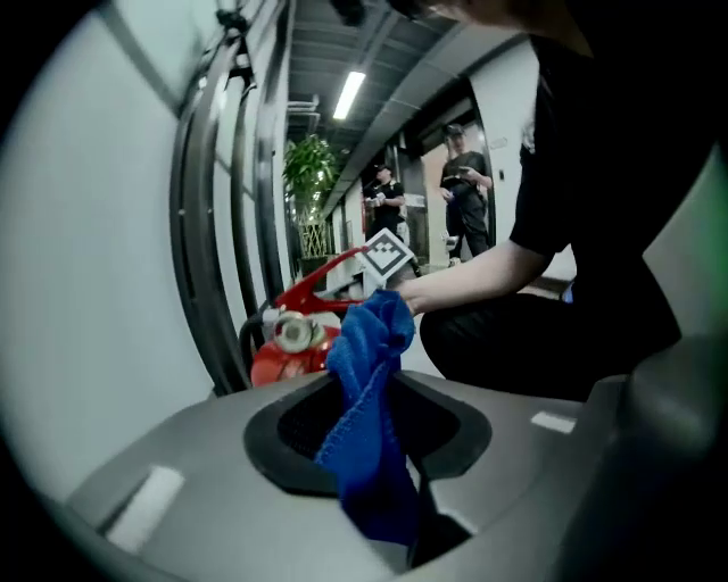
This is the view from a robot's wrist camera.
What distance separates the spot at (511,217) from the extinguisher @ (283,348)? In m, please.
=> Estimated: 2.59 m.
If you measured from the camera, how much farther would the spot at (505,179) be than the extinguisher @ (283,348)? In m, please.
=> The gap is 1.43 m.
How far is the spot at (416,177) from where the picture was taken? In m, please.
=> It's about 3.30 m away.
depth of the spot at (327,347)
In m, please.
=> 0.15 m from the camera.
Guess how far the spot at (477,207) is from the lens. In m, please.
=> That's 1.26 m.
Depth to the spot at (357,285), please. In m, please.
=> 0.27 m, roughly.
